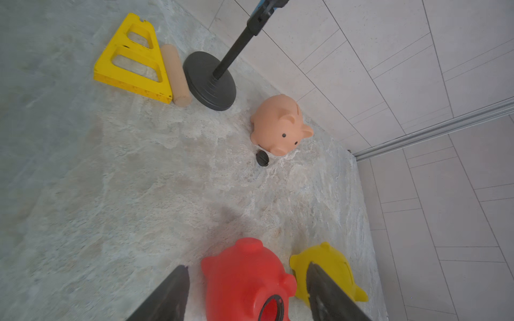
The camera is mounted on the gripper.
1. Would the peach-pink piggy bank at <280, 125> remain out ahead of the end effector after it moves 190 mm forward? Yes or no?
Yes.
2. Vertically, in the gripper's view, how far is the peach-pink piggy bank at <280, 125> from the jaws' center line?
Up 5 mm.
3. Which side would I find the peach-pink piggy bank at <280, 125> on relative to my fingers, left or right?
Right.
